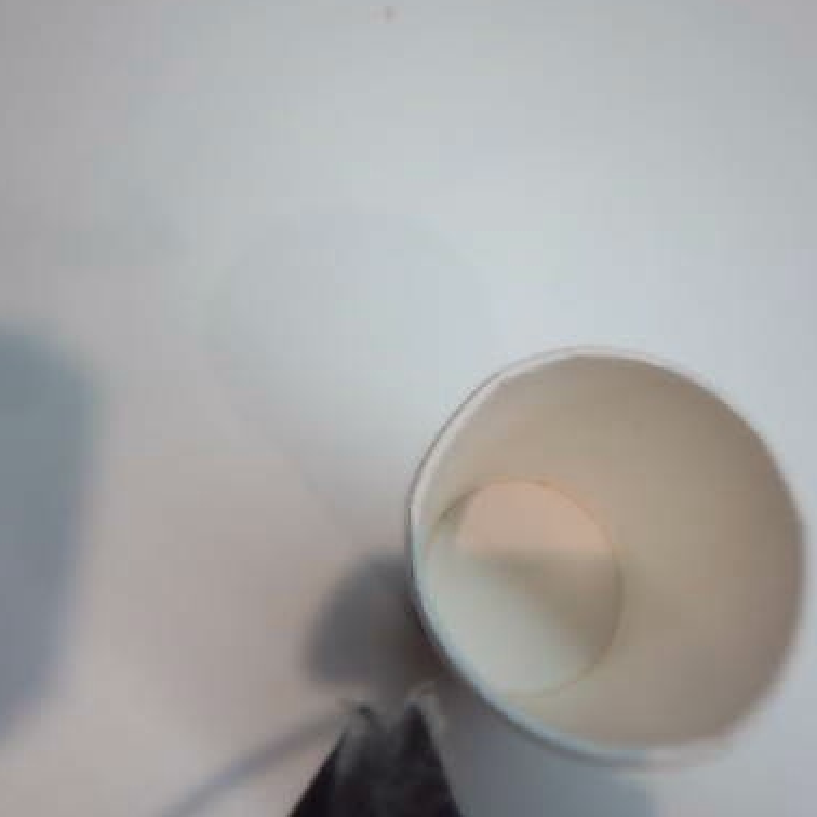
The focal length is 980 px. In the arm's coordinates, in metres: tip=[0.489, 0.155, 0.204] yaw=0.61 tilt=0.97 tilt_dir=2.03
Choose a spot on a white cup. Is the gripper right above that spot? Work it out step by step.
White cup: at (606, 541)
Where the gripper would land: (319, 738)
Error right in the image: about 0.073 m
Error up in the image: about 0.050 m
Image right, in the arm's axes = (cos(yaw), sin(yaw)) = (cos(0.61), sin(0.61)) = (0.820, 0.573)
Image up, in the arm's axes = (-sin(yaw), cos(yaw)) = (-0.573, 0.820)
Move = error right * image right + error up * image up = 0.073 * (0.820, 0.573) + 0.050 * (-0.573, 0.820) = (0.031, 0.083) m
New position = tip + move = (0.489, 0.155) + (0.031, 0.083) = (0.520, 0.238) m
Distance to move = sqrt(0.031^2 + 0.083^2) = 0.089 m
Lined up (within 0.02 m)? 0.089 >= 0.02, so no
